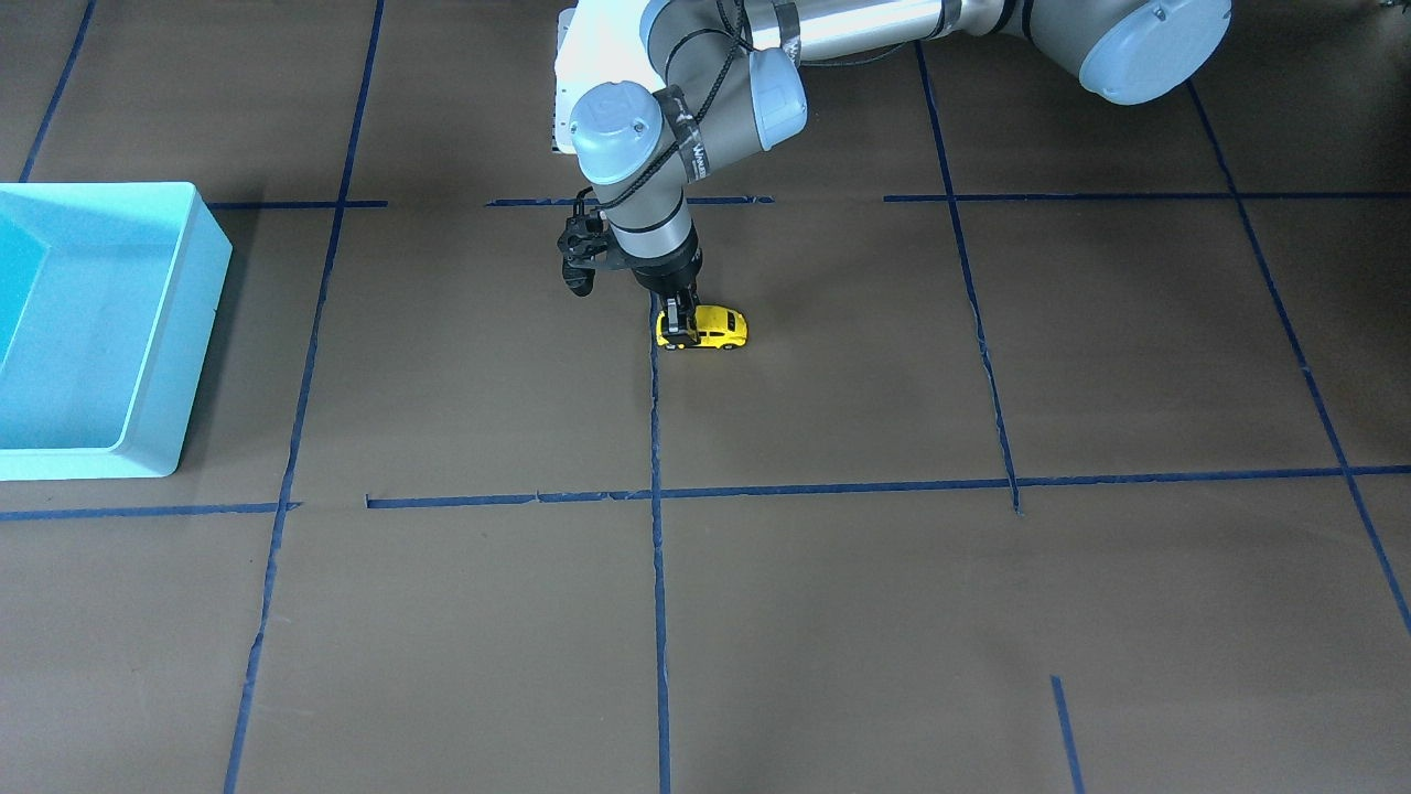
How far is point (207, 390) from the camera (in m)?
0.854
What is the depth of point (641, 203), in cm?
65.5
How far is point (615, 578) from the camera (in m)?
0.795
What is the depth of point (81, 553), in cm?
78.1
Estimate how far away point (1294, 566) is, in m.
0.837
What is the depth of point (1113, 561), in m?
0.821
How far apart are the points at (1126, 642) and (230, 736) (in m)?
0.890
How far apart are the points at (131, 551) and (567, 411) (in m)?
0.464
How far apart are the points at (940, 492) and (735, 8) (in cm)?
53.9
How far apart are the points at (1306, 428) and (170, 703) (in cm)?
126.0
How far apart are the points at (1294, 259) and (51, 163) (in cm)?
162.0
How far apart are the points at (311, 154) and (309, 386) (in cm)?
34.4
